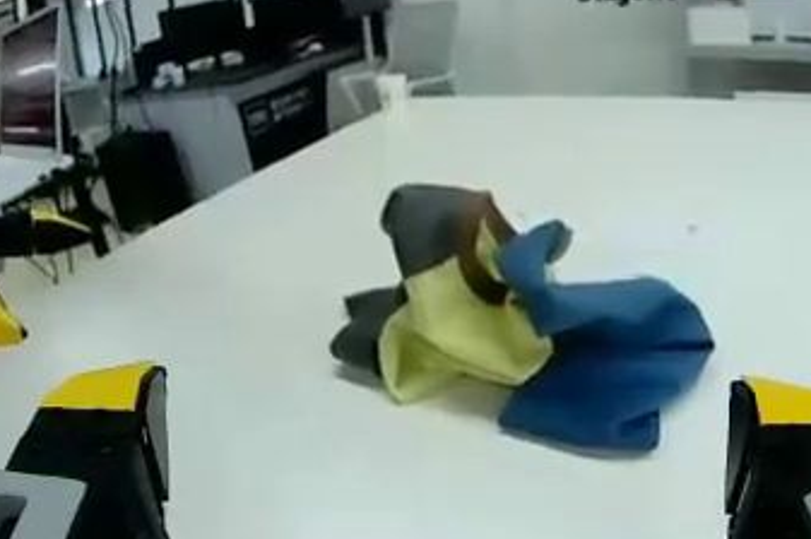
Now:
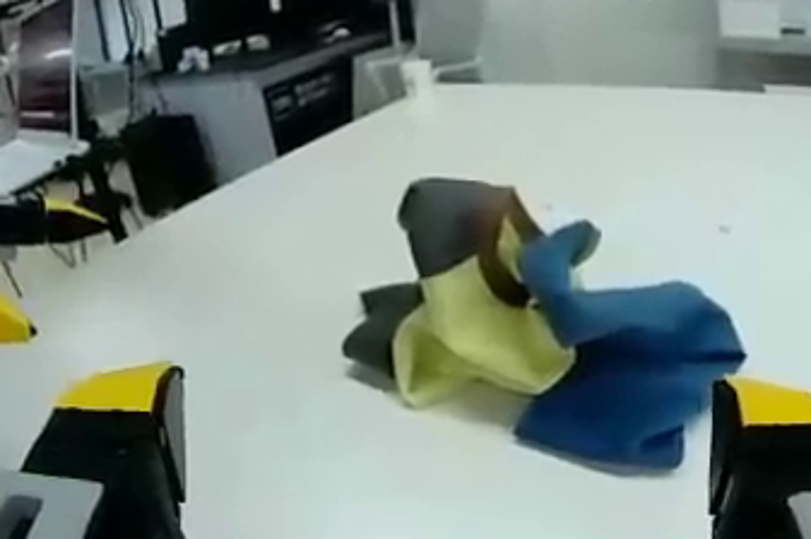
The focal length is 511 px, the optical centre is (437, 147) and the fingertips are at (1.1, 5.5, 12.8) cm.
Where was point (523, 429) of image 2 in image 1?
[506, 419]
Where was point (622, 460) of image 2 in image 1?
[601, 445]
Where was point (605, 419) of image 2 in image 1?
[583, 407]
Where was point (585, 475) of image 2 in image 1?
[567, 461]
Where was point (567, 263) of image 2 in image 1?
[542, 260]
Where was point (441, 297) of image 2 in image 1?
[424, 296]
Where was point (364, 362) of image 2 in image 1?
[351, 361]
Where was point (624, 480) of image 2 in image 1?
[604, 464]
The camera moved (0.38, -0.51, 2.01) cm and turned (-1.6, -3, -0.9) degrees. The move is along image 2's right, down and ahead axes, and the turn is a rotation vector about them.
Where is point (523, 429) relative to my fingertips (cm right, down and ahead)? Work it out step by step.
In image 1: (506, 419)
Lens distortion: too large to triangulate
Depth by eye ~ 27.6 cm
Right of the camera ~ 5.2 cm
Down from the camera ~ 17.3 cm
Offset = (right, down, depth) - fingertips = (5.2, 17.3, 27.6) - (1.1, 5.5, 12.8) = (4.1, 11.8, 14.8) cm
If I closed now, would that point be between the fingertips? no
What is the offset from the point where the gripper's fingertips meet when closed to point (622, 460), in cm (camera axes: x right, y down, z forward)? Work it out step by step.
In image 1: (601, 445)
Lens distortion: too large to triangulate
Depth by eye ~ 24.1 cm
Right of the camera ~ 10.6 cm
Down from the camera ~ 18.1 cm
Offset = (right, down, depth) - fingertips = (10.6, 18.1, 24.1) - (1.1, 5.5, 12.8) = (9.5, 12.6, 11.3) cm
If I closed now, would that point be between the fingertips? no
